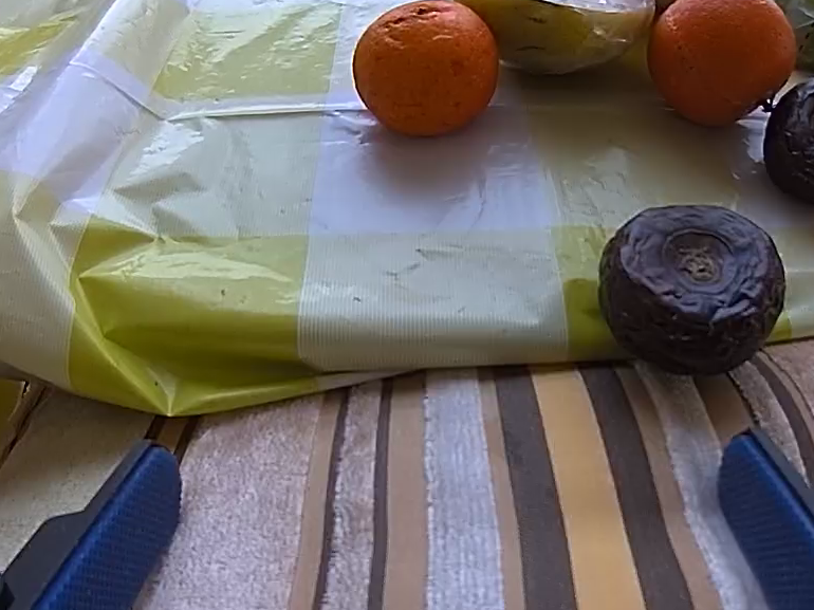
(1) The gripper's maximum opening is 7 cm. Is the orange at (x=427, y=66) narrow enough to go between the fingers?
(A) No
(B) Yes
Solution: (B)
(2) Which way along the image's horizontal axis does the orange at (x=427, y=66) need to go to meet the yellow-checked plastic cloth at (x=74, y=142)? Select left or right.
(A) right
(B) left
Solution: (B)
